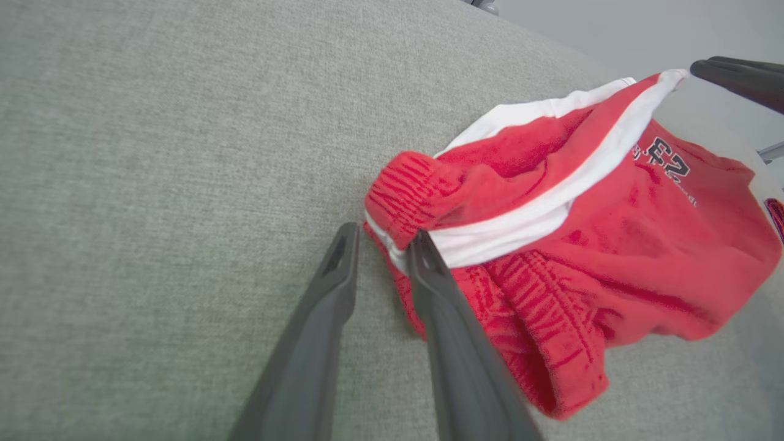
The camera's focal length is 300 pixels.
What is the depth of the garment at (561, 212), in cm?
14.8
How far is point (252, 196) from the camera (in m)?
0.115
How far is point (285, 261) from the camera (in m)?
0.110
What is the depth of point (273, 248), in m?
0.111
